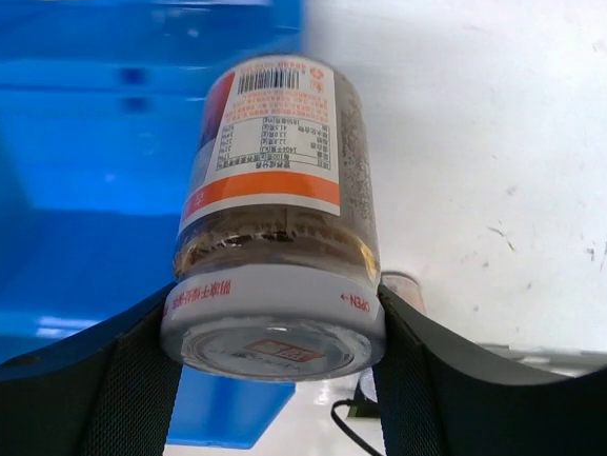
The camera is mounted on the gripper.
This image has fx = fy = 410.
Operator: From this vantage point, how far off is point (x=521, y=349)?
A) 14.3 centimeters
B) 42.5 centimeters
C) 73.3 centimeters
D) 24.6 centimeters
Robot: B
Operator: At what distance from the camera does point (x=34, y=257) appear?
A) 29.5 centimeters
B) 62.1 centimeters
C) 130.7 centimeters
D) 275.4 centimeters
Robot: A
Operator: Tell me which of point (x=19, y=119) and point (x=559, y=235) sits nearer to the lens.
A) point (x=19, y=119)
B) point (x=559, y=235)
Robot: A
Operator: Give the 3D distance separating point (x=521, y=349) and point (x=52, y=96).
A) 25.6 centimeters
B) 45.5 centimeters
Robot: B
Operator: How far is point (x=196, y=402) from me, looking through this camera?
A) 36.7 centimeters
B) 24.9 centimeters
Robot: A
